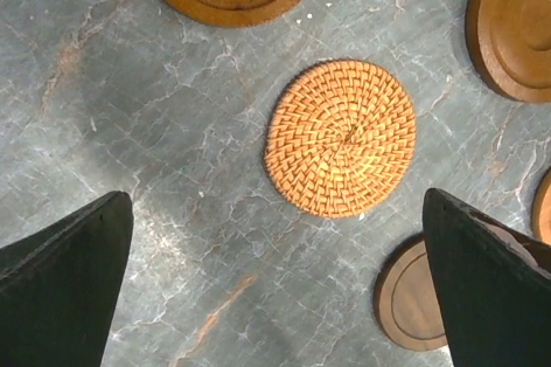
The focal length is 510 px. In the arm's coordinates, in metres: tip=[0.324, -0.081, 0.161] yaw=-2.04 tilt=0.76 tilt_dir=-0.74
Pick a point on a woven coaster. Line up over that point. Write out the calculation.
Woven coaster: pixel (340, 136)
Where the gripper would land: (212, 129)
Gap right in the image ~ 0.077 m
Gap up in the image ~ -0.007 m
Image right, in the arm's axes = (cos(yaw), sin(yaw)) = (cos(-2.04), sin(-2.04)) = (-0.452, -0.892)
Image up, in the arm's axes = (-sin(yaw), cos(yaw)) = (0.892, -0.452)
Move = gap right * image right + gap up * image up = 0.077 * (-0.452, -0.892) + (-0.007) * (0.892, -0.452) = (-0.041, -0.066) m
Goal = tip + move = (0.324, -0.081) + (-0.041, -0.066) = (0.283, -0.147) m
Length of the move = sqrt((-0.041)**2 + (-0.066)**2) = 0.078 m
Already lined up (within 0.02 m)? 0.078 >= 0.02, so no
